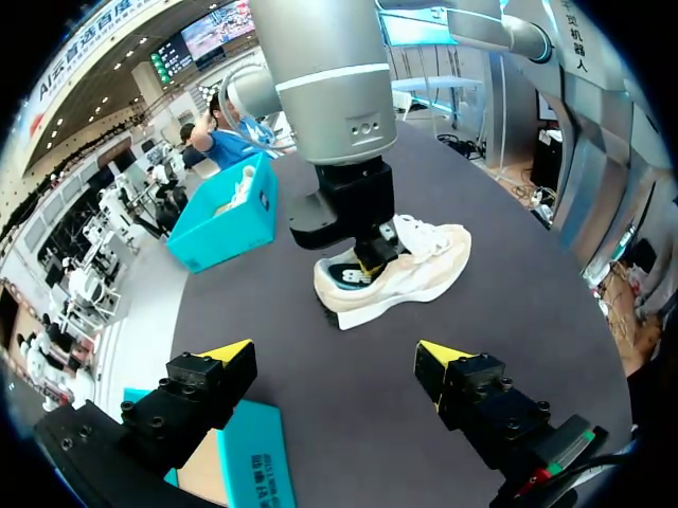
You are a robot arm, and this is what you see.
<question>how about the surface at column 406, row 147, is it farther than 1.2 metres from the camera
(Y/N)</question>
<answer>N</answer>
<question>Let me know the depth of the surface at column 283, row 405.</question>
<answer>0.303 metres</answer>
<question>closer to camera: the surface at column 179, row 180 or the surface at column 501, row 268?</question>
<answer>the surface at column 501, row 268</answer>
